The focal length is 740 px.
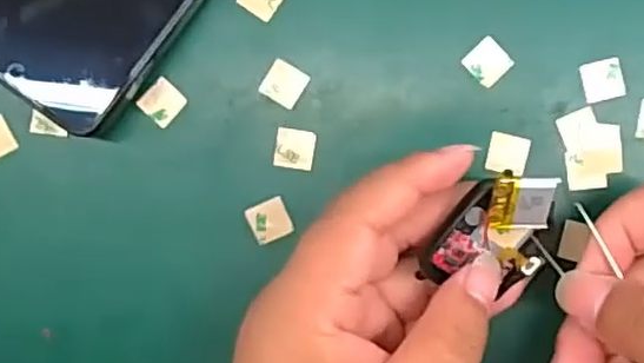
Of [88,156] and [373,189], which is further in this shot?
[88,156]

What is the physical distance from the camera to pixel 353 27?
0.963ft

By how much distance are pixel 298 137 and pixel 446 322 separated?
99 millimetres

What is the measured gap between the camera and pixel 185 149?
306 millimetres

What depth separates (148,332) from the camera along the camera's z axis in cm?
31.7

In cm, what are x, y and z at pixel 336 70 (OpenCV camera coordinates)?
(0.6, -4.4, 29.5)

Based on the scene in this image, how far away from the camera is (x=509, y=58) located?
0.287 meters

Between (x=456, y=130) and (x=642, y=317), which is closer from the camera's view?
(x=642, y=317)

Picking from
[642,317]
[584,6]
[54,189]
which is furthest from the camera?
[54,189]

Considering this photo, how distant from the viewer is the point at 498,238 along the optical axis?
264mm

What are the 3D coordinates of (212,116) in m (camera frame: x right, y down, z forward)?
(-0.044, -0.026, 0.303)

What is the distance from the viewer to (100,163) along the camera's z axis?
0.308 m

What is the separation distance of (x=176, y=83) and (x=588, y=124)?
16.5 cm

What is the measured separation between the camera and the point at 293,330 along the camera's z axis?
0.760 feet

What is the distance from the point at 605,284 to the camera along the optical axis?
9.55 inches

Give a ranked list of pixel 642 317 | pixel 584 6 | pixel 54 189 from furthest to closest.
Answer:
pixel 54 189
pixel 584 6
pixel 642 317

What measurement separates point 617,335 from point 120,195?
196 mm

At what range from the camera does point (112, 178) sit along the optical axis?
30.9 centimetres

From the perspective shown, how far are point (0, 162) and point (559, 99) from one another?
0.739ft

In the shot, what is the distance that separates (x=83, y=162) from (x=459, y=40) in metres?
0.159

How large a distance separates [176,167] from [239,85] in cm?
4.2

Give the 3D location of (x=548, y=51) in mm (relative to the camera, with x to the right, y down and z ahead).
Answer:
(89, -51, 285)

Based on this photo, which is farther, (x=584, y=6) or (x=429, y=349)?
(x=584, y=6)
